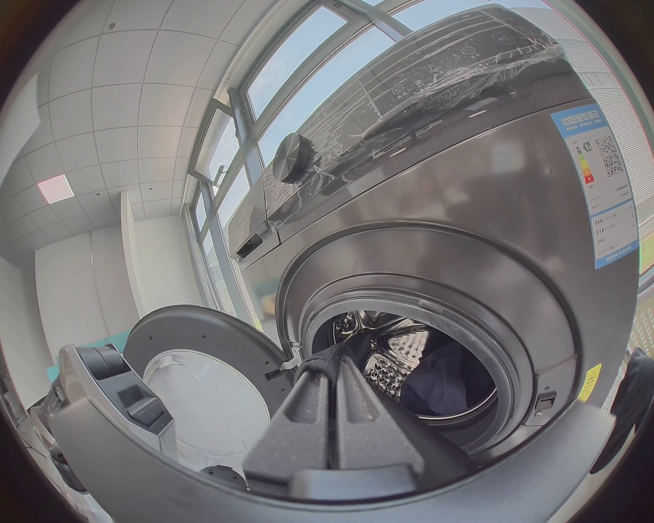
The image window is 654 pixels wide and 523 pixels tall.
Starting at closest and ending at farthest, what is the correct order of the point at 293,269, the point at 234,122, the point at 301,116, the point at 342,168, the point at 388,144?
the point at 388,144
the point at 342,168
the point at 293,269
the point at 301,116
the point at 234,122

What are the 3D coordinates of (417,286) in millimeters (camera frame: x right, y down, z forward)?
(81, 23, 149)

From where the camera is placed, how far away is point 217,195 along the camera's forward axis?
7.267ft

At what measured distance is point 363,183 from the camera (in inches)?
5.71

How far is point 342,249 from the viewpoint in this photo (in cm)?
19.2

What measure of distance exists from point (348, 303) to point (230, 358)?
0.839 ft

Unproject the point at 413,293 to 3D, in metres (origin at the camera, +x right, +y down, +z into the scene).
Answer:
(0.078, 0.030, 0.151)

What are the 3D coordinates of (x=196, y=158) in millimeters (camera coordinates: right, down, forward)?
(-1929, -1511, 1998)

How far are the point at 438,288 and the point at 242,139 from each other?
1978 millimetres

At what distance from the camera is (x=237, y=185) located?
1.864m

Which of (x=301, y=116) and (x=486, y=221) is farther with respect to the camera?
(x=301, y=116)

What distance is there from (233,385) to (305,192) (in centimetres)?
36.2

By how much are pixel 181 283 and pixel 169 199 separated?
5.559 feet

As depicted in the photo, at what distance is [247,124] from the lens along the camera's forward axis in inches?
57.29

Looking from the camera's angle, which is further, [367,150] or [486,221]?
[367,150]

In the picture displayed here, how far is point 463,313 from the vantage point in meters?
0.124

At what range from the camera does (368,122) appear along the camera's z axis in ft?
0.396

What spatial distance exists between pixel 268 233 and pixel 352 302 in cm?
16.0

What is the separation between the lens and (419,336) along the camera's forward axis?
1.468ft

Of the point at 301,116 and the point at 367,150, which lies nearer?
the point at 367,150

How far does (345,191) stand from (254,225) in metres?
0.172

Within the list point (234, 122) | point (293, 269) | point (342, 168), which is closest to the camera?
point (342, 168)

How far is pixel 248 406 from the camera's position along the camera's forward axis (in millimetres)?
267
